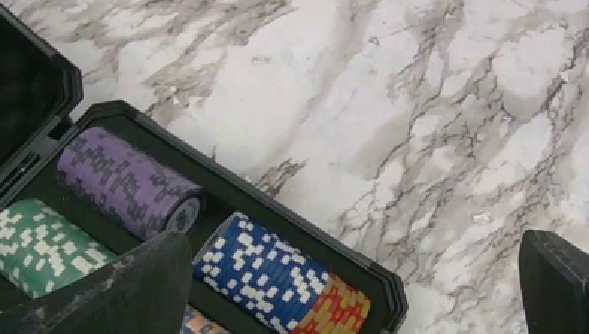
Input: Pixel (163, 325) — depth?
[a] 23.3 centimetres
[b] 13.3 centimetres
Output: [b] 13.3 centimetres
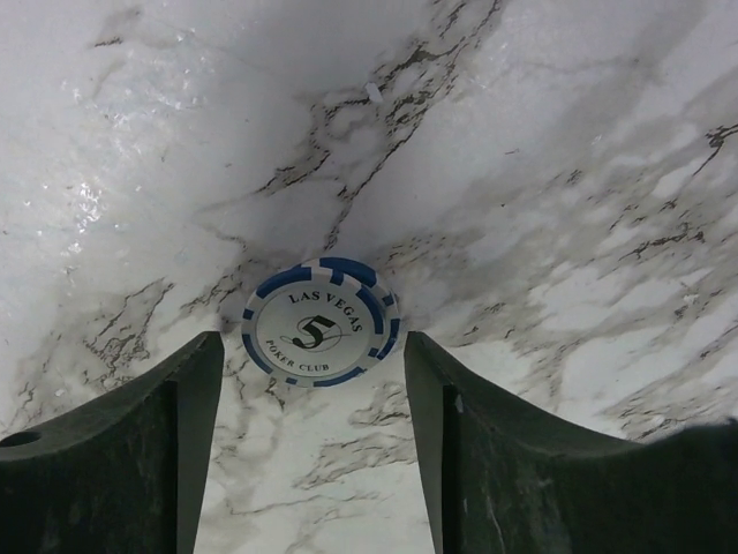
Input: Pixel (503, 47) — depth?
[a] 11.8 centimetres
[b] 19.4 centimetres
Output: [a] 11.8 centimetres
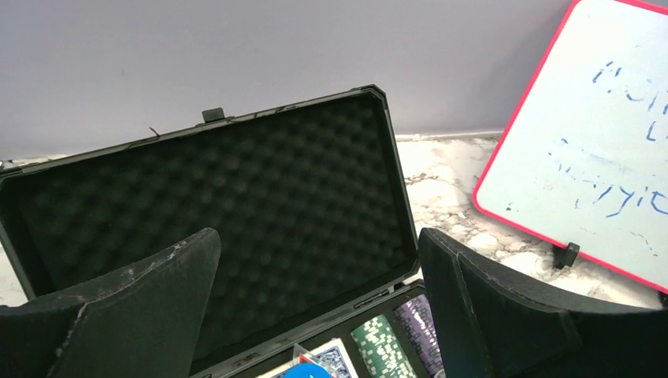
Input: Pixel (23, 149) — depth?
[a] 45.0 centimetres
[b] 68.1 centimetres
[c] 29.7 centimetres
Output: [a] 45.0 centimetres
